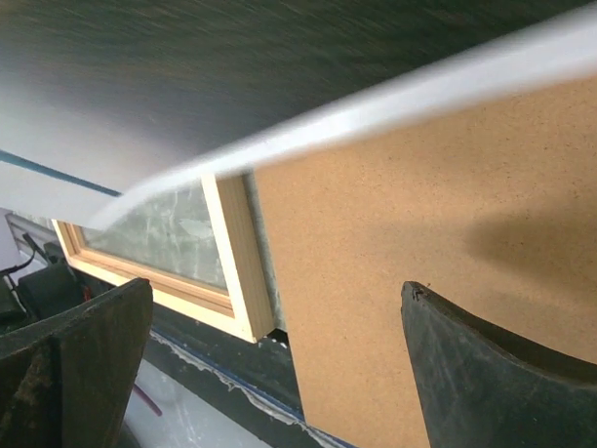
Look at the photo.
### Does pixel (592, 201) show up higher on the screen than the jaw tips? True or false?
True.

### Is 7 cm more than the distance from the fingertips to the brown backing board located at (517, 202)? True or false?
False.

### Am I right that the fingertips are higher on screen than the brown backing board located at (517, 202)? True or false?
False.

